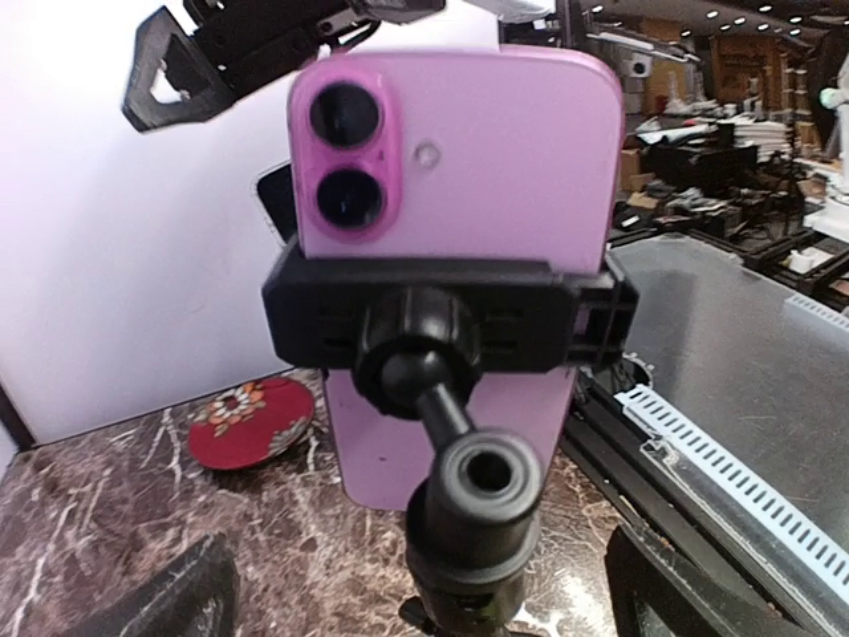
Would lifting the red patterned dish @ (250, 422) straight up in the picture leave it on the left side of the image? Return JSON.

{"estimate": "yes"}

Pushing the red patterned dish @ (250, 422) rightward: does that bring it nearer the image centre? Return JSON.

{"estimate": "yes"}

